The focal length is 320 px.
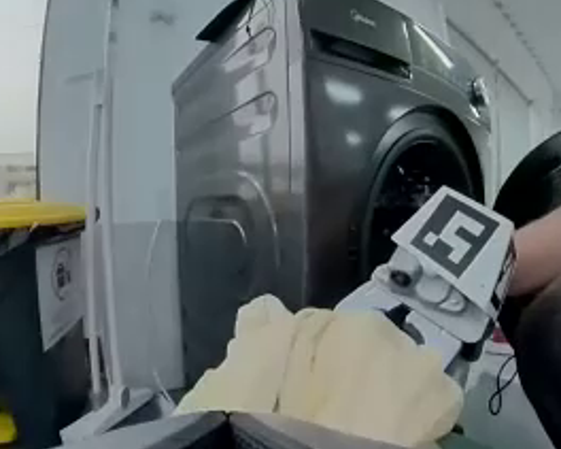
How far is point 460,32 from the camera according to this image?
2608 mm

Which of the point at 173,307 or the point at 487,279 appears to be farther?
the point at 173,307

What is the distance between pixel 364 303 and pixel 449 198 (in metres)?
0.112

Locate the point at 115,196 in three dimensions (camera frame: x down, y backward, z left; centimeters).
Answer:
(-8.6, -84.3, 46.7)

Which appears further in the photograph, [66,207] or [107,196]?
[66,207]

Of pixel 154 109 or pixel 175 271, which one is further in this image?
pixel 154 109

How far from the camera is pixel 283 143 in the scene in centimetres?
37.9

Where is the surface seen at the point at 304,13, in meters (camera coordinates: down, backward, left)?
(-0.244, -0.345, -0.033)

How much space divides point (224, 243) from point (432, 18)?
7.548 ft

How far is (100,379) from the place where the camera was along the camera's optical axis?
0.582 m

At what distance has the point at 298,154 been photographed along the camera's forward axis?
35.9 cm

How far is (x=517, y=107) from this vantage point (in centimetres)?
355.5

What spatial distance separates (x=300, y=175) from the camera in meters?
0.359

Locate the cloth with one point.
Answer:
(321, 369)

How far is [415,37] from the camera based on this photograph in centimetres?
45.5

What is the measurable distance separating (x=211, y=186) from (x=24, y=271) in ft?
1.198

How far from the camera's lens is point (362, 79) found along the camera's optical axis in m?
0.389

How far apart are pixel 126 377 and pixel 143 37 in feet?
3.286

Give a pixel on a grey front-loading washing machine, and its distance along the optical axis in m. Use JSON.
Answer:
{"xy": [302, 156], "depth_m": 0.354}
